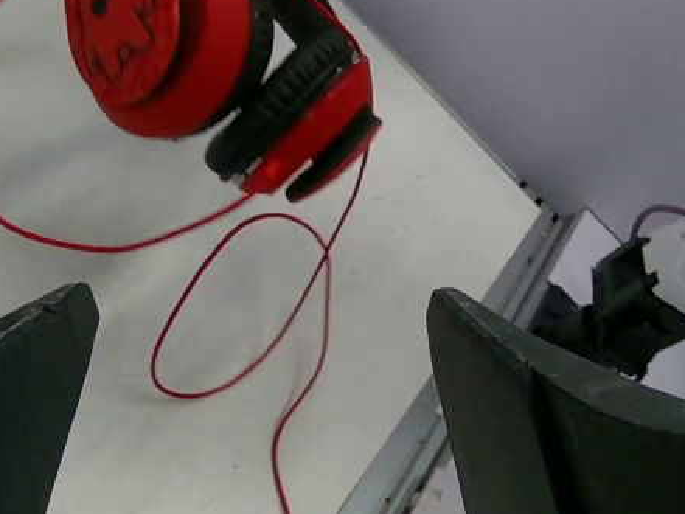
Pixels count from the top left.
Loading items starting from the right side of the image, is the earcup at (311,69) loaded after or before the headphones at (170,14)?
Options: before | after
=> before
Suppose the earcup and the headphones swapped spots. In the image, which side of the earcup would the headphones then be on: left or right?
Options: right | left
=> right
